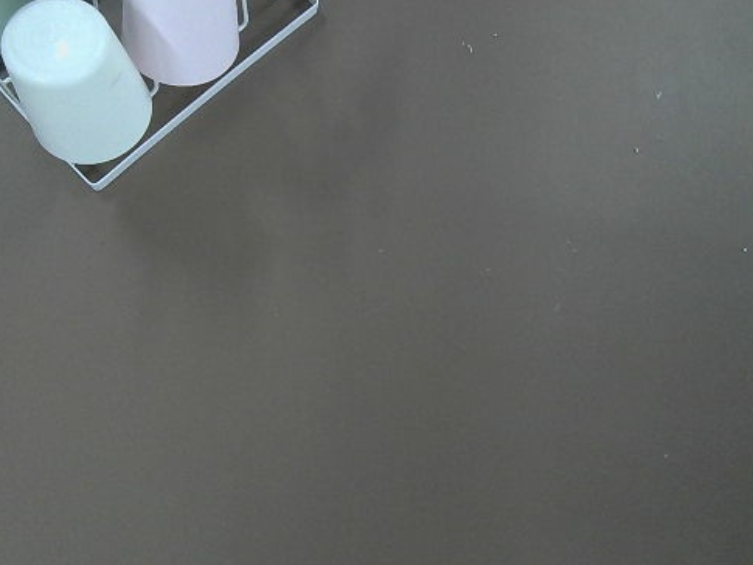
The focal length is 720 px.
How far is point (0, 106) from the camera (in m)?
0.54
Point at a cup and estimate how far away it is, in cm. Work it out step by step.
Location: (84, 98)
Opposite edges: (35, 1), (114, 157)
Apparent size = sqrt((114 - 35)^2 + (157 - 1)^2) = 175 px
Physical size: about 10.4 cm
Depth = focal length * physical size / apparent size = 720 * 10.4 / 175 = 42.8 cm
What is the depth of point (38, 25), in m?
0.39
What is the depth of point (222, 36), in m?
0.46
